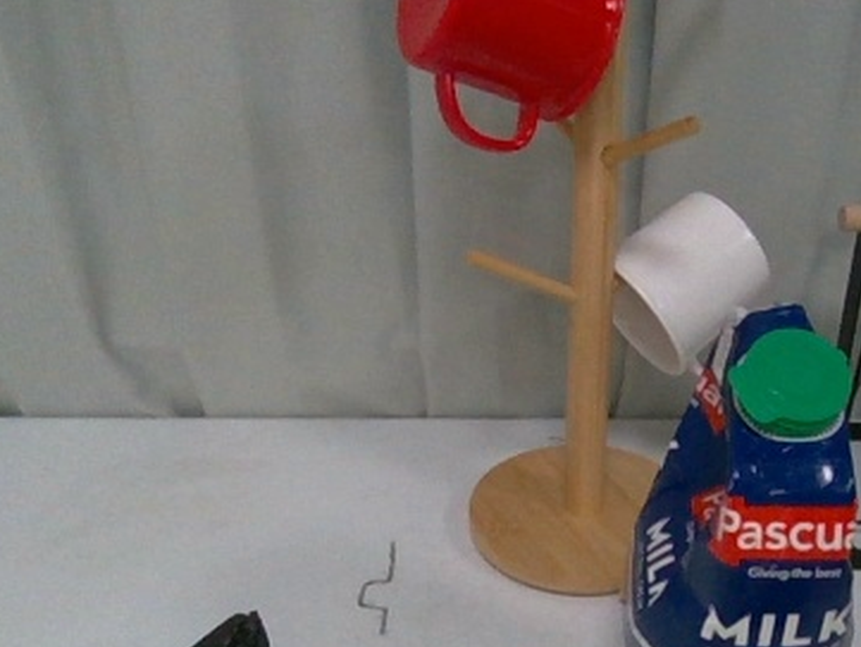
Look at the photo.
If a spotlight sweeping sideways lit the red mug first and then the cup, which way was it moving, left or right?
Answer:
right
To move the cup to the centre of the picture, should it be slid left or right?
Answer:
left
